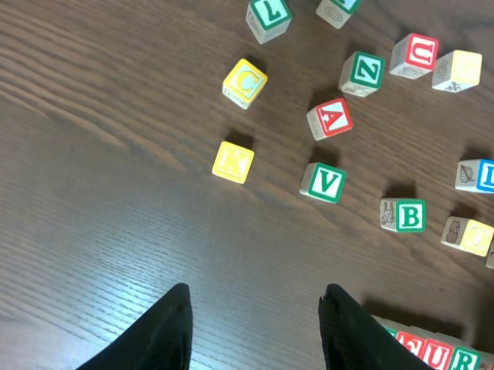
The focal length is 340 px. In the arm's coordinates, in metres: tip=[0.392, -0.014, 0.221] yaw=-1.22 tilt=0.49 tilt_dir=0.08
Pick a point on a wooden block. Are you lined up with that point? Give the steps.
Wooden block: pixel (417, 49)
Spot straight below the gripper: (218, 223)
Error right in the image ≈ 0.183 m
Error up in the image ≈ 0.165 m
Image right, in the arm's axes = (cos(yaw), sin(yaw)) = (cos(-1.22), sin(-1.22)) = (0.344, -0.939)
Image up, in the arm's axes = (-sin(yaw), cos(yaw)) = (0.939, 0.344)
Move = error right × image right + error up × image up = 0.183 × (0.344, -0.939) + 0.165 × (0.939, 0.344) = (0.218, -0.115) m
Goal = tip + move = (0.392, -0.014) + (0.218, -0.115) = (0.610, -0.129) m
Distance to move = √(0.218² + (-0.115)²) = 0.246 m
Lined up (within 0.02 m)? 0.246 ≥ 0.02, so no
